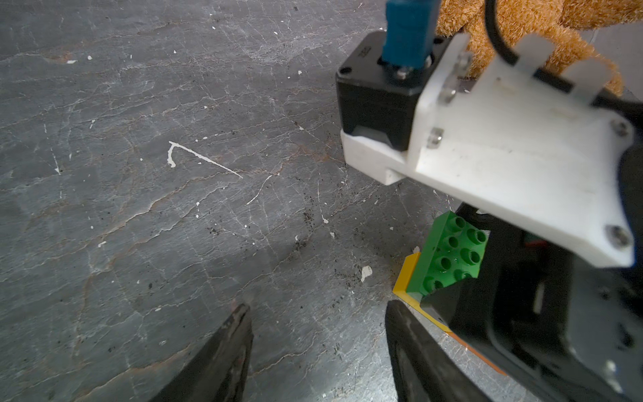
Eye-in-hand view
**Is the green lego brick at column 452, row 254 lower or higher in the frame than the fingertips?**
higher

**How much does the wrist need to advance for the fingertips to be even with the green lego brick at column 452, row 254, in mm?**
approximately 61 millimeters

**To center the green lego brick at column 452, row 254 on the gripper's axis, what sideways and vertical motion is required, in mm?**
93 millimeters to the right, 21 millimeters down

